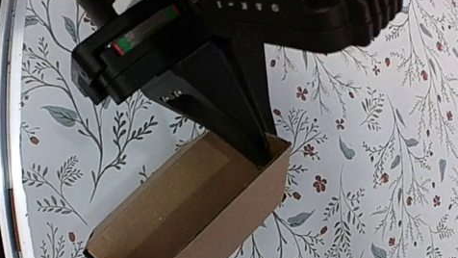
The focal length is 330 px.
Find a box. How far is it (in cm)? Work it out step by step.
Position in the image: (153, 251)
Endpoints: (152, 174), (229, 254)
Size in the image = sqrt((229 - 152)^2 + (254 - 174)^2) = 111 px
Real size ≈ 6.2 cm
Depth = focal length * real size / size in the image = 330 * 6.2 / 111 = 18.4 cm
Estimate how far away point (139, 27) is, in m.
0.112
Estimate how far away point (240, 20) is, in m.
0.082
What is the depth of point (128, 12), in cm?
11.0
